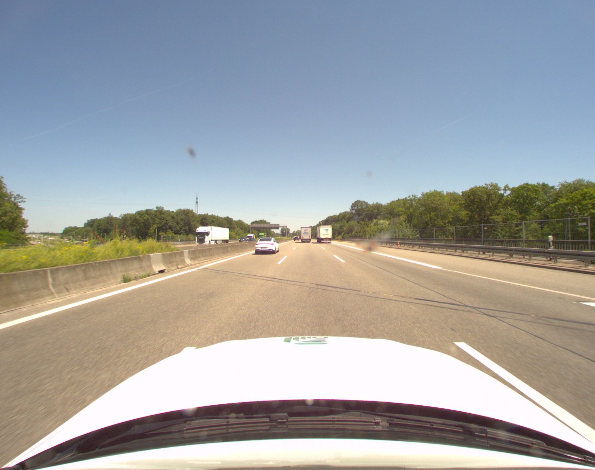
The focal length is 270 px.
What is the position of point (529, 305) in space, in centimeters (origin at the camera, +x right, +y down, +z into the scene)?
(494, 148, 577)

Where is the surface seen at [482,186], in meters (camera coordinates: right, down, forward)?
(51.73, -13.35, 75.91)

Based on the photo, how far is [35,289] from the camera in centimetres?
699

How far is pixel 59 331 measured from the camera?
4915mm

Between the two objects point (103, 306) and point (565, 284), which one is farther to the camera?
point (565, 284)

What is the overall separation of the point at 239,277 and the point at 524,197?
89655mm

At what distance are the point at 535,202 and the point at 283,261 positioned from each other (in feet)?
274

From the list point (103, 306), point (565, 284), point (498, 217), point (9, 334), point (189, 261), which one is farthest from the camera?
point (498, 217)

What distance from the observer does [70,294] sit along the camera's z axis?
7779 millimetres

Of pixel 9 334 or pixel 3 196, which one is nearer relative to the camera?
pixel 9 334

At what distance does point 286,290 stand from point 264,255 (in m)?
16.7

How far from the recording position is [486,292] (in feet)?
23.6

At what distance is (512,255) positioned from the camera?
51.4 ft

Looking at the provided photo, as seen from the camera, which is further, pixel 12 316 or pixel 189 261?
pixel 189 261

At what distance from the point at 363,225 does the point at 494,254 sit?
57.3m

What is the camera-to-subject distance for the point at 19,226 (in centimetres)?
6366

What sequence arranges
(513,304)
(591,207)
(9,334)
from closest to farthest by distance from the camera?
(9,334) → (513,304) → (591,207)

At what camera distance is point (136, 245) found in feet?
40.4

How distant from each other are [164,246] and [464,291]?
1322 centimetres

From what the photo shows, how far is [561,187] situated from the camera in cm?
7838

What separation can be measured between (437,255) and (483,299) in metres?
15.4

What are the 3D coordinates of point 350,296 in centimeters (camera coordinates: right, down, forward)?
(138, 159, 718)

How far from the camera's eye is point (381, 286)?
27.8 ft
